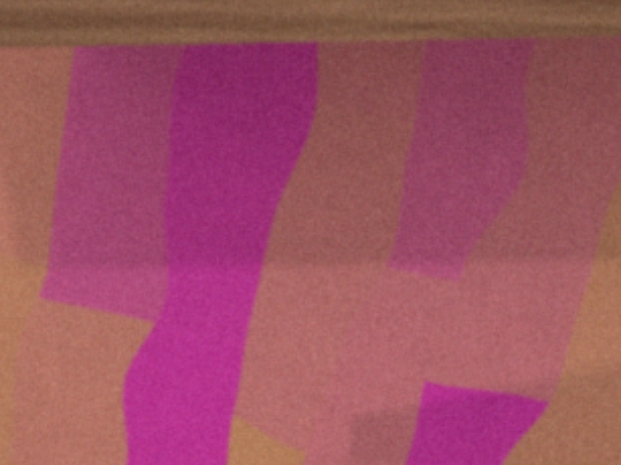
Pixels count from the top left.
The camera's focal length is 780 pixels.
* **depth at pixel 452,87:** 0.164 metres
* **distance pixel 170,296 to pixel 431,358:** 0.062 metres
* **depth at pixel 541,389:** 0.180 metres
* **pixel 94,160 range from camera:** 0.171 metres
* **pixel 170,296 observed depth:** 0.177 metres
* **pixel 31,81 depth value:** 0.167 metres
